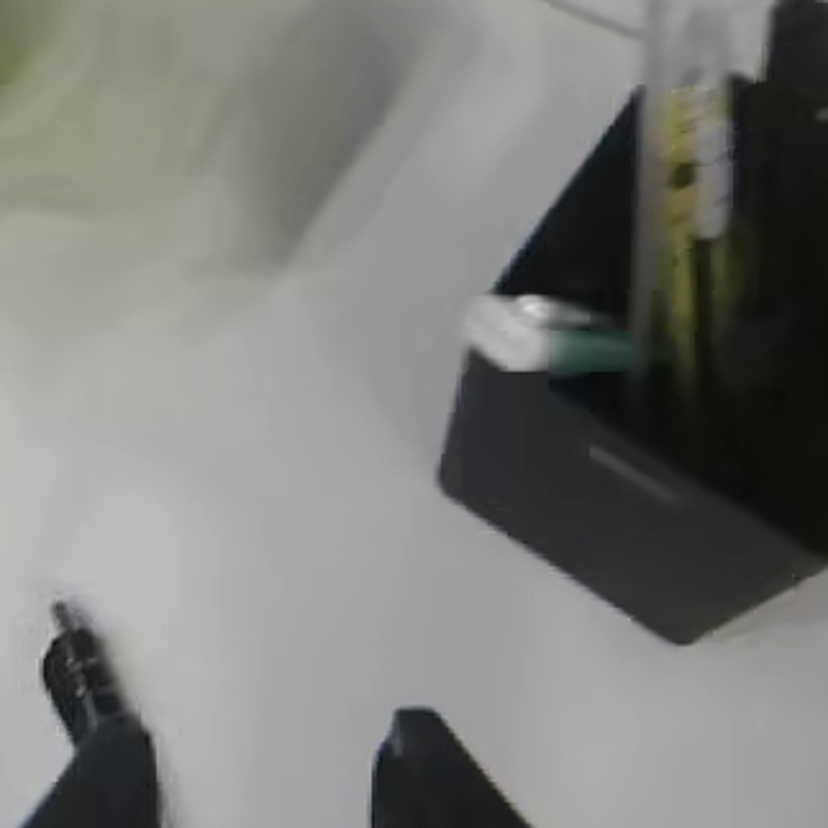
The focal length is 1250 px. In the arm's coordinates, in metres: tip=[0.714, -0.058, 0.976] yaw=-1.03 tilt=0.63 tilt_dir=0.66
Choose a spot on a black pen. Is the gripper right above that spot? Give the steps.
Black pen: at (75, 670)
Where the gripper would land: (308, 740)
Gap right in the image ≈ -0.057 m
Gap up in the image ≈ 0.018 m
Image right, in the arm's axes = (cos(yaw), sin(yaw)) = (cos(-1.03), sin(-1.03)) = (0.515, -0.857)
Image up, in the arm's axes = (-sin(yaw), cos(yaw)) = (0.857, 0.515)
Move = gap right * image right + gap up * image up = -0.057 * (0.515, -0.857) + 0.018 * (0.857, 0.515) = (-0.014, 0.058) m
Target = tip + move = (0.714, -0.058) + (-0.014, 0.058) = (0.700, 0.000) m
Length of the move = sqrt((-0.014)^2 + 0.058^2) = 0.060 m
Lined up (within 0.02 m)? 0.060 >= 0.02, so no
